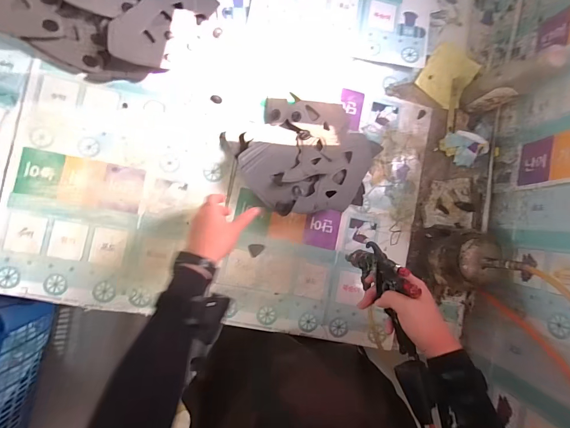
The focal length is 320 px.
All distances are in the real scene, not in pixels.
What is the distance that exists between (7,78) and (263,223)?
551 mm

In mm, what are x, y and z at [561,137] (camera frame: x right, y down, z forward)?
(496, -138, 552)

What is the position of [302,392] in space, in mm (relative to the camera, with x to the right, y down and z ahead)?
(24, 241, 433)

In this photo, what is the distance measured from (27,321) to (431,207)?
1.330m

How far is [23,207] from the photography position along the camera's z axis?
60.8 cm

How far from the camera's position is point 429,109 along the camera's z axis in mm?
705

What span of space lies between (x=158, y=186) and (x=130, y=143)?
10.0 cm

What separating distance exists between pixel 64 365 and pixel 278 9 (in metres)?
1.521

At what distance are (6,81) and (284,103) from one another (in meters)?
0.522

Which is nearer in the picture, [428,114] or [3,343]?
[428,114]

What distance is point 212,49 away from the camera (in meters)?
0.666

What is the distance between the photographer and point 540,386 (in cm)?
50.6

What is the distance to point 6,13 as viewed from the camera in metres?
0.572

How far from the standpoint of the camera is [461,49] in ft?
2.412

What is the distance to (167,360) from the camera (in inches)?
15.62

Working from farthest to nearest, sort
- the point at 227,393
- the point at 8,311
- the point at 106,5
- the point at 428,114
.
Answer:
1. the point at 8,311
2. the point at 428,114
3. the point at 106,5
4. the point at 227,393

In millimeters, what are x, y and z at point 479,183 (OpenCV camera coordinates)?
(439, -68, 703)

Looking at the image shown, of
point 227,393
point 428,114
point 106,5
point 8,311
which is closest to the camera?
point 227,393

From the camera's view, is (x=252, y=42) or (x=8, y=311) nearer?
(x=252, y=42)

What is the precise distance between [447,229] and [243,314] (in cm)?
46.0

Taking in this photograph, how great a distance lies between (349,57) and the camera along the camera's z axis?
693 millimetres

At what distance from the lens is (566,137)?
0.542m

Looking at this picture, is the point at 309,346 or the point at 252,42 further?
the point at 252,42
